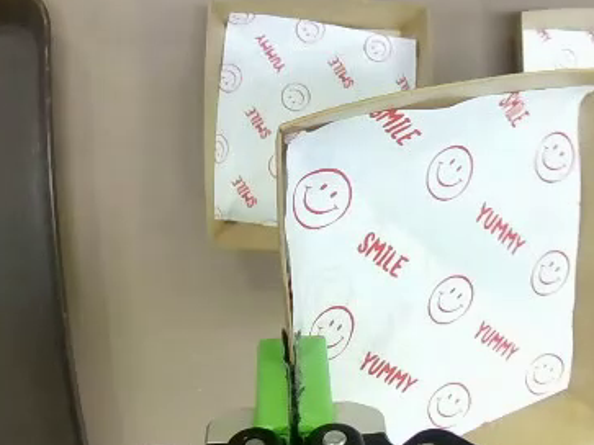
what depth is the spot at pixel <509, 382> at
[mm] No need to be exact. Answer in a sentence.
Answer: The spot at pixel <509, 382> sits 204 mm from the camera.
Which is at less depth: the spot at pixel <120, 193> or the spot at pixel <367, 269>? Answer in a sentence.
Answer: For the spot at pixel <120, 193> versus the spot at pixel <367, 269>, closer to the camera is the spot at pixel <367, 269>.
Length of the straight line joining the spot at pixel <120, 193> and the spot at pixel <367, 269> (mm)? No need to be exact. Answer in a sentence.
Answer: Measured point to point, the spot at pixel <120, 193> and the spot at pixel <367, 269> are 236 mm apart.
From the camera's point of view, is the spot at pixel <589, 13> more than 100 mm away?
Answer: Yes.
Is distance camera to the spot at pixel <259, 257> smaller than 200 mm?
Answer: No.
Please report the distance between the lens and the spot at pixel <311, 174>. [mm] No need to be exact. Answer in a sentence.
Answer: Looking through the camera, the spot at pixel <311, 174> is about 159 mm away.
